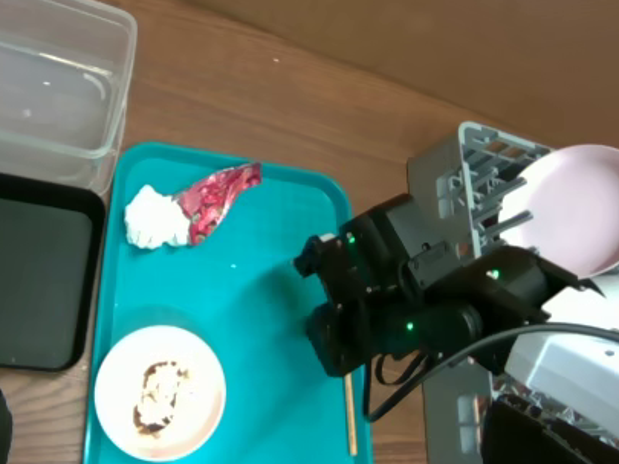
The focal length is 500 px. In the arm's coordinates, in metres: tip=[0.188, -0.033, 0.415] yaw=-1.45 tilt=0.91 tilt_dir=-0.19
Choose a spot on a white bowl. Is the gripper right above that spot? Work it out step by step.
White bowl: at (158, 344)
Where the gripper would land: (75, 436)
Error right in the image ≈ 0.063 m
Error up in the image ≈ 0.085 m
Image right, in the arm's axes = (cos(yaw), sin(yaw)) = (cos(-1.45), sin(-1.45)) = (0.121, -0.993)
Image up, in the arm's axes = (-sin(yaw), cos(yaw)) = (0.993, 0.121)
Move = error right × image right + error up × image up = 0.063 × (0.121, -0.993) + 0.085 × (0.993, 0.121) = (0.092, -0.052) m
Goal = tip + move = (0.188, -0.033) + (0.092, -0.052) = (0.280, -0.085) m
Distance to move = √(0.092² + (-0.052)²) = 0.106 m
Lined up (within 0.02 m)? 0.106 ≥ 0.02, so no
